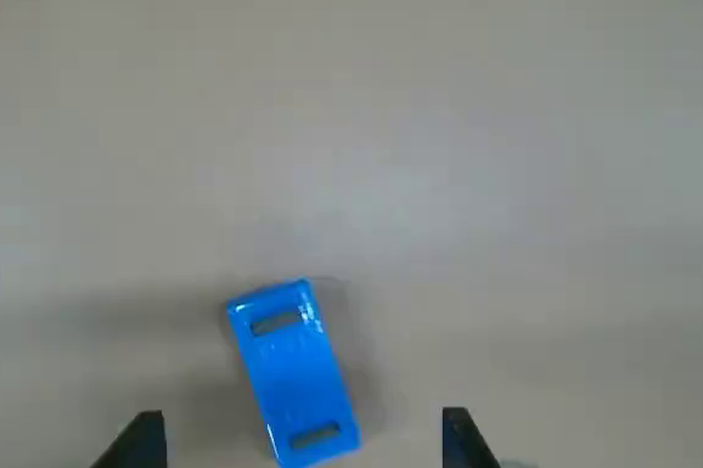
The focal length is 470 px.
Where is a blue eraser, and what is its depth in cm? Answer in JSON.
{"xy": [276, 322], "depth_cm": 29.5}
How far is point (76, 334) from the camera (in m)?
0.312
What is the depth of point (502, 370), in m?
0.331
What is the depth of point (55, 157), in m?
0.312
